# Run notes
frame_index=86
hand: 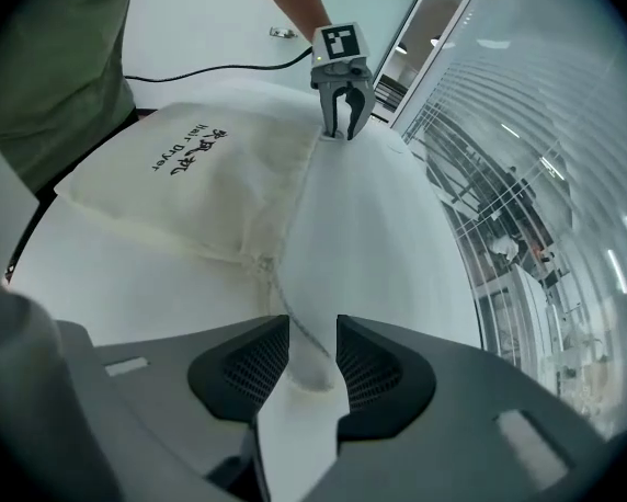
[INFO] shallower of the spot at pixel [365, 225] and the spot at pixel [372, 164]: the spot at pixel [365, 225]
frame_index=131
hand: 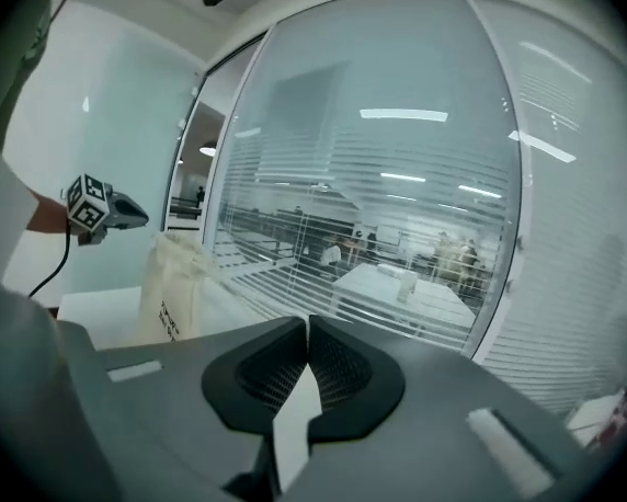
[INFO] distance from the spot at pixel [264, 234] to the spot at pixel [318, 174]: 0.254 metres
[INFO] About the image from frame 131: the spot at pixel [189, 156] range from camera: 1.240 metres
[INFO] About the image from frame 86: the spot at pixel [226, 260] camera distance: 0.128 metres
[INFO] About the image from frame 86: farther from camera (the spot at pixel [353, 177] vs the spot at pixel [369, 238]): the spot at pixel [353, 177]
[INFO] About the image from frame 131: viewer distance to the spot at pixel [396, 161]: 0.332 metres
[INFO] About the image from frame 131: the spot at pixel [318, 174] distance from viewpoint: 0.425 metres
